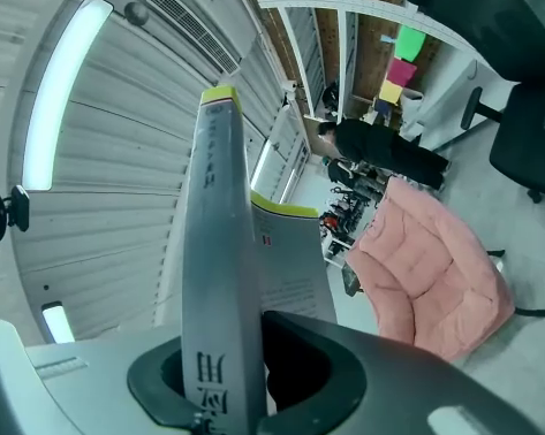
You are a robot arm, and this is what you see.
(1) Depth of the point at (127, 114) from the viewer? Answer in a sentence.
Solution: The distance from the camera to the point at (127, 114) is 1.11 metres.
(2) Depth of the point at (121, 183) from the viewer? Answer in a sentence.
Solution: The distance from the camera to the point at (121, 183) is 1.33 metres.
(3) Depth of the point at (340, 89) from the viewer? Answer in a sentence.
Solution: The distance from the camera to the point at (340, 89) is 1.61 metres.
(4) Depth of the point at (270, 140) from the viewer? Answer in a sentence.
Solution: The distance from the camera to the point at (270, 140) is 3.04 metres.
